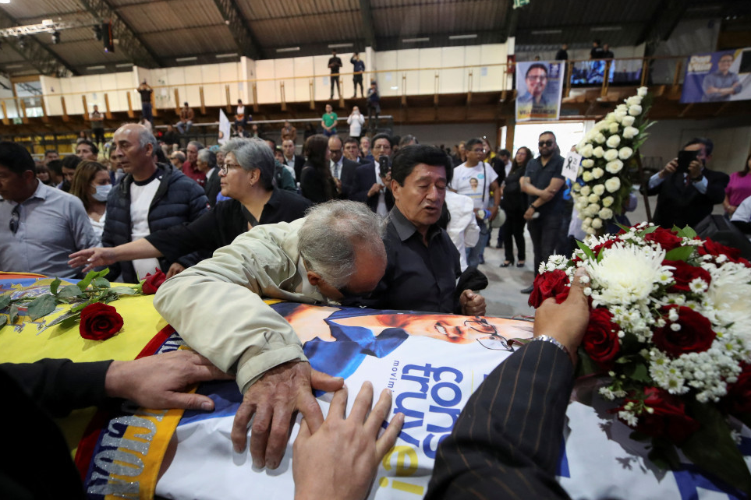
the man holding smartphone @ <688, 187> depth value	2.88 metres.
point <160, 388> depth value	1.01 metres.
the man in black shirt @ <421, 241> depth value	1.60 metres.
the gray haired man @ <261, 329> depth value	1.05 metres.
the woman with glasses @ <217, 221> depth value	1.92 metres.
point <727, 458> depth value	0.87 metres.
